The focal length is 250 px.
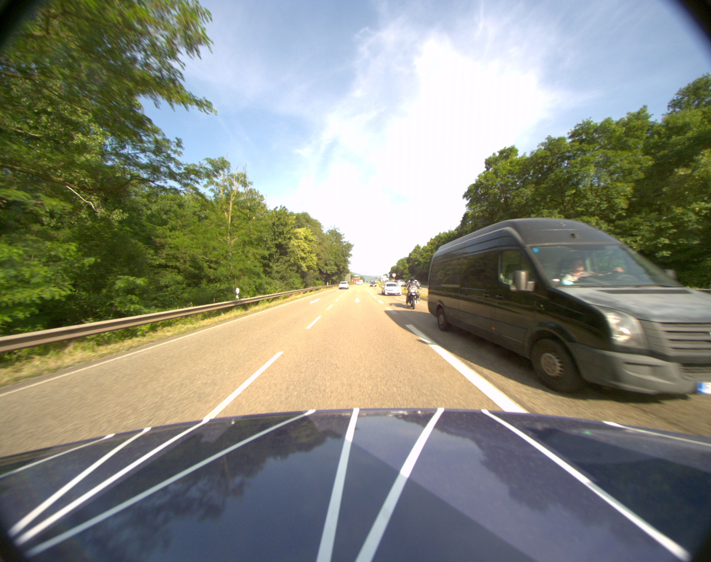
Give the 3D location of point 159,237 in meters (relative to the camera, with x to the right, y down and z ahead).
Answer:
(-18.93, -4.46, 23.97)

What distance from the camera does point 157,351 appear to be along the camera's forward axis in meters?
6.66

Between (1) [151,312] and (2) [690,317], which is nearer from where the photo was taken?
(2) [690,317]

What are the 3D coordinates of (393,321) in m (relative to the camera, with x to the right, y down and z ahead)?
(1.50, 1.55, 10.26)

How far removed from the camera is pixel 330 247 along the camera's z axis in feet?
208

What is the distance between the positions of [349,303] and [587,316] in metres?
16.1

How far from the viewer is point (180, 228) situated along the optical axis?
31.0m

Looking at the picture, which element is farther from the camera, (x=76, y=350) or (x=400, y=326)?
(x=400, y=326)

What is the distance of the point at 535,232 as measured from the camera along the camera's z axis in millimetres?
4369

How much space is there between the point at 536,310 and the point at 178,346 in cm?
870

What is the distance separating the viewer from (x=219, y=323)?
1074 cm

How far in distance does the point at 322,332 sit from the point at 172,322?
17.7ft

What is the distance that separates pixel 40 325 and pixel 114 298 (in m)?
2.15

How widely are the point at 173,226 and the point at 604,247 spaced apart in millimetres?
36050

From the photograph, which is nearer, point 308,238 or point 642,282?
point 642,282

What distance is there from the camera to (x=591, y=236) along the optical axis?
4187mm

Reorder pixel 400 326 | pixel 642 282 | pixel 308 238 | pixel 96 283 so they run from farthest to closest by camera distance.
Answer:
1. pixel 308 238
2. pixel 96 283
3. pixel 400 326
4. pixel 642 282

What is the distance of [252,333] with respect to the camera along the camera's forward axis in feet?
28.2

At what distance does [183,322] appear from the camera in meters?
9.65

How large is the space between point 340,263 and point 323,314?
2101 inches

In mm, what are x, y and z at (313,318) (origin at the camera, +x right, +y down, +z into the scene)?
(-2039, 1633, 11721)

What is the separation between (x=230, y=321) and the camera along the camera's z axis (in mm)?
11505

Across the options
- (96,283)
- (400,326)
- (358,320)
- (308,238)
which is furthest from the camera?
(308,238)
